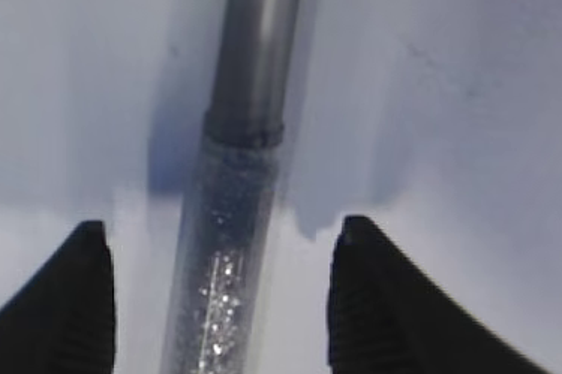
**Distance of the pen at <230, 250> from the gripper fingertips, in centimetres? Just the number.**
0.9

